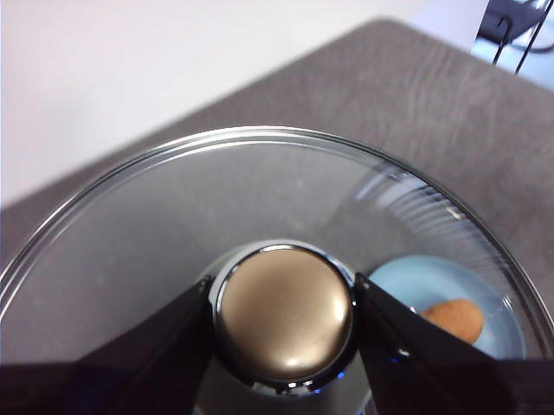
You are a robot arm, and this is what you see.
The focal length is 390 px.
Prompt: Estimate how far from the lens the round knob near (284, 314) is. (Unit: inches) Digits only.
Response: 4.0

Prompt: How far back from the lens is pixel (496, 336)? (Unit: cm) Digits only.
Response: 48.5

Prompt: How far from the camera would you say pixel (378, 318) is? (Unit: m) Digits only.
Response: 0.100

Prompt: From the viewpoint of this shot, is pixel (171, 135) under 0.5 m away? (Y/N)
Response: N

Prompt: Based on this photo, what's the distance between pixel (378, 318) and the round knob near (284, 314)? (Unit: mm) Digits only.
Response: 24

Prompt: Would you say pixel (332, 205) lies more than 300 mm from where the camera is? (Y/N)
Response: Y

